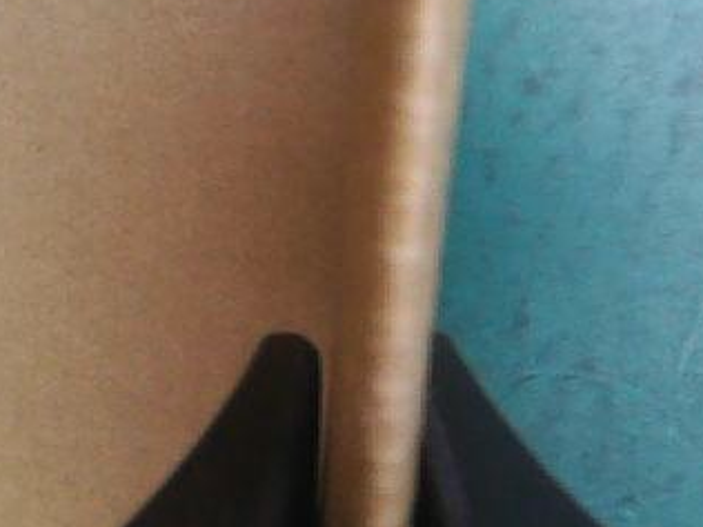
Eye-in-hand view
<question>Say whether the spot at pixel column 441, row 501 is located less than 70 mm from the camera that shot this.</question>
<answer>no</answer>
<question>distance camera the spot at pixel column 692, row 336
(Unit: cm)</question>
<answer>18.8 cm</answer>
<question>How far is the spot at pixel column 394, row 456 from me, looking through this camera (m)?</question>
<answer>0.096 m</answer>
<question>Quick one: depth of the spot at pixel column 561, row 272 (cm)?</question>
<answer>18.7 cm</answer>
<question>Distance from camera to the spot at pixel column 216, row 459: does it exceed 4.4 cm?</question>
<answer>yes</answer>
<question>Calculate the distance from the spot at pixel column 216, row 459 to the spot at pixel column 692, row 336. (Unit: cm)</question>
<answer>11.6 cm</answer>
